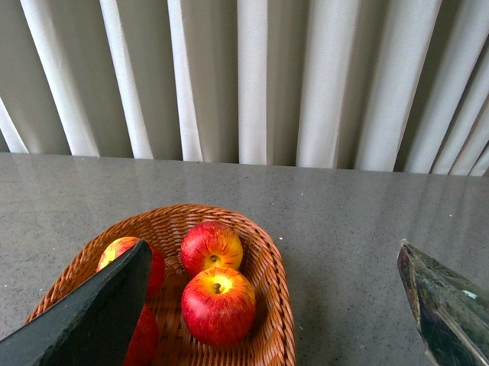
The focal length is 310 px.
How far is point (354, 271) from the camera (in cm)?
41.8
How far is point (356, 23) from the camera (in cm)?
50.6
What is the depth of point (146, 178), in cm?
64.9
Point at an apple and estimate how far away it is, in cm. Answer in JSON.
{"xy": [218, 297], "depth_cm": 27.3}
